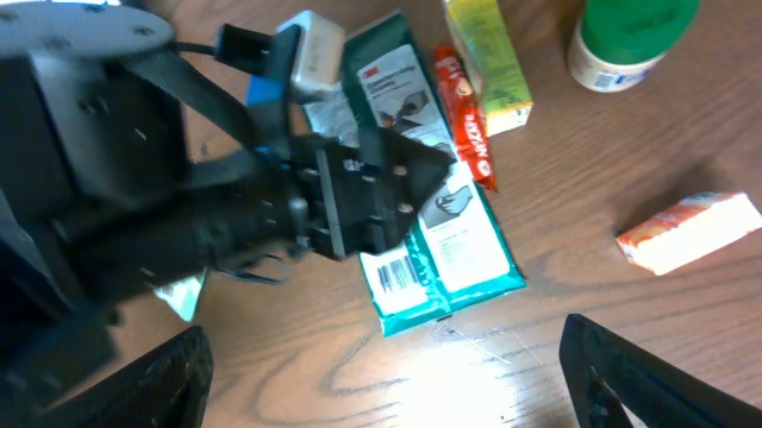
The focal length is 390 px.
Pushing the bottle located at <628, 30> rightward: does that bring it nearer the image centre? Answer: no
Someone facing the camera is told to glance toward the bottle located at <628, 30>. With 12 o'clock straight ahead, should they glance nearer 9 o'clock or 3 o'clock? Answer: 9 o'clock
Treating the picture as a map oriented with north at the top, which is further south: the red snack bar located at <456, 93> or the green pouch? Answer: the green pouch
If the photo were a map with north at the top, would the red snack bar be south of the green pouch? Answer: no
